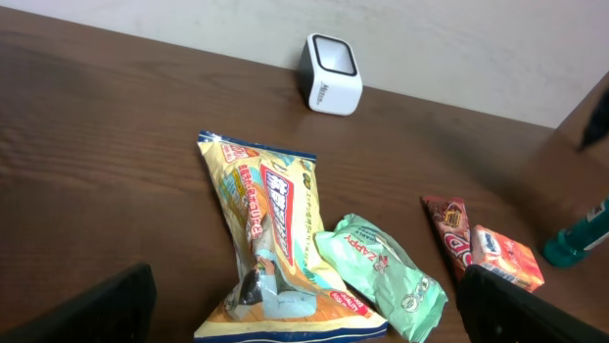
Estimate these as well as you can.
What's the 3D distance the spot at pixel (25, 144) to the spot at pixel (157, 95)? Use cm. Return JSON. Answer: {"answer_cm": 15.8}
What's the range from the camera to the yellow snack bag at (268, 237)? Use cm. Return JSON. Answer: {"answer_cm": 21.4}
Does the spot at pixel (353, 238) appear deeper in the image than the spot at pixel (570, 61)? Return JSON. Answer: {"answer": false}
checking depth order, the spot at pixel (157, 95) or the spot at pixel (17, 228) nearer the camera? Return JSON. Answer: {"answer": "spot at pixel (17, 228)"}
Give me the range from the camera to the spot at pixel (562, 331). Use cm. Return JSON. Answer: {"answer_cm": 6.0}
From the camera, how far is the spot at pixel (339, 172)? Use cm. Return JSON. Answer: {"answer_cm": 41.4}
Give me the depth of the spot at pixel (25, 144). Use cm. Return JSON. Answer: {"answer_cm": 29.0}
